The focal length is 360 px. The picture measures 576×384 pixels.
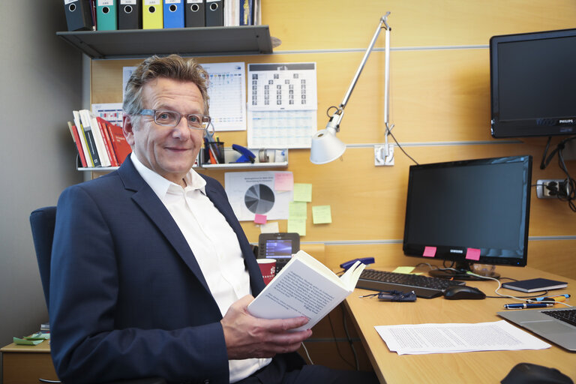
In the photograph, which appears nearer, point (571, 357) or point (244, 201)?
point (571, 357)

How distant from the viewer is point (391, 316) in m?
1.00

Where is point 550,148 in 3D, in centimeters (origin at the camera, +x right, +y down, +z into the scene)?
(135, -22, 183)

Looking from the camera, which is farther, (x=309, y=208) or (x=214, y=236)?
(x=309, y=208)

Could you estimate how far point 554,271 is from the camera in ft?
5.98

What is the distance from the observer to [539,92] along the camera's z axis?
5.33 feet

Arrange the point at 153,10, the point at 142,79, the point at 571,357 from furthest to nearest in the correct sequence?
the point at 153,10, the point at 142,79, the point at 571,357

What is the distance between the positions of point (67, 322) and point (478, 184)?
1457 millimetres

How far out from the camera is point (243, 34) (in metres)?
1.74

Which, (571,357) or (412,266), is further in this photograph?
(412,266)

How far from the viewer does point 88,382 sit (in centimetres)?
74

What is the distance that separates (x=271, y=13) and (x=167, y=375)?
5.81ft

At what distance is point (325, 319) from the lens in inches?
73.6

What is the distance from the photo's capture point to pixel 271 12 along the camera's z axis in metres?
1.91

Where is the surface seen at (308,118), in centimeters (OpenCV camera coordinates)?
(11, -39, 189)

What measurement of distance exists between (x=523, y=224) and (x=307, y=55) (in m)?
1.28

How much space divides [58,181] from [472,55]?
7.36 feet

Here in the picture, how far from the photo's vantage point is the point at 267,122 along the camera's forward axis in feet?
6.23

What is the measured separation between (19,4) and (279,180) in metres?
1.44

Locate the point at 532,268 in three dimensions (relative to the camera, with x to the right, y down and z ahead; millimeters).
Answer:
(1166, 366, 1707)

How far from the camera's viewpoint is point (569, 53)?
1.59 meters

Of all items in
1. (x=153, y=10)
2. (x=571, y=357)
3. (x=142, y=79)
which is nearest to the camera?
(x=571, y=357)

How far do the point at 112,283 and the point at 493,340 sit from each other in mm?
859
